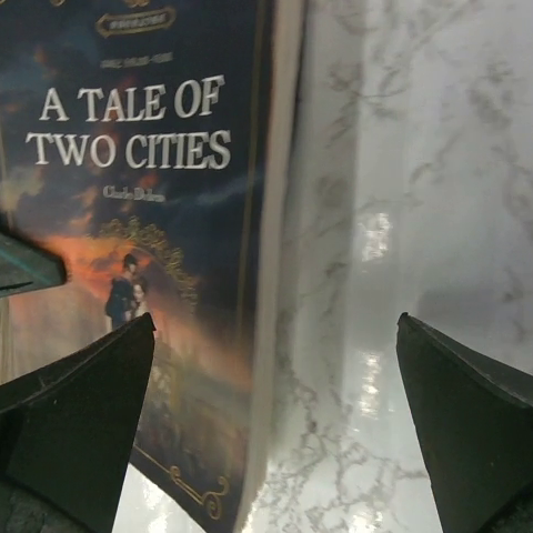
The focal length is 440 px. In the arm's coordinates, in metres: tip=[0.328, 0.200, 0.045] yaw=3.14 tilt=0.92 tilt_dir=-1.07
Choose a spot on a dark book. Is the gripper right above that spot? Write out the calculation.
Dark book: pixel (140, 116)
Going straight down, the gripper lands at: (317, 312)
Gap right in the image ≈ -0.060 m
Gap up in the image ≈ 0.078 m
Image right, in the arm's axes = (cos(yaw), sin(yaw)) = (cos(3.14), sin(3.14)) = (-1.000, 0.002)
Image up, in the arm's axes = (-sin(yaw), cos(yaw)) = (-0.002, -1.000)
Move = gap right × image right + gap up × image up = -0.060 × (-1.000, 0.002) + 0.078 × (-0.002, -1.000) = (0.060, -0.078) m
New position = tip + move = (0.328, 0.200) + (0.060, -0.078) = (0.388, 0.122) m
Distance to move = √(0.060² + (-0.078)²) = 0.098 m
Lined up (within 0.02 m)? 0.098 ≥ 0.02, so no
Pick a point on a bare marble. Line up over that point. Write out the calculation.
Bare marble: pixel (463, 197)
Going straight down, the gripper lands at: (317, 312)
Gap right in the image ≈ 0.055 m
Gap up in the image ≈ 0.043 m
Image right, in the arm's axes = (cos(yaw), sin(yaw)) = (cos(3.14), sin(3.14)) = (-1.000, 0.002)
Image up, in the arm's axes = (-sin(yaw), cos(yaw)) = (-0.002, -1.000)
Move = gap right × image right + gap up × image up = 0.055 × (-1.000, 0.002) + 0.043 × (-0.002, -1.000) = (-0.055, -0.043) m
New position = tip + move = (0.328, 0.200) + (-0.055, -0.043) = (0.273, 0.157) m
Distance to move = √((-0.055)² + (-0.043)²) = 0.070 m
Lined up already (within 0.02 m)? 0.070 ≥ 0.02, so no
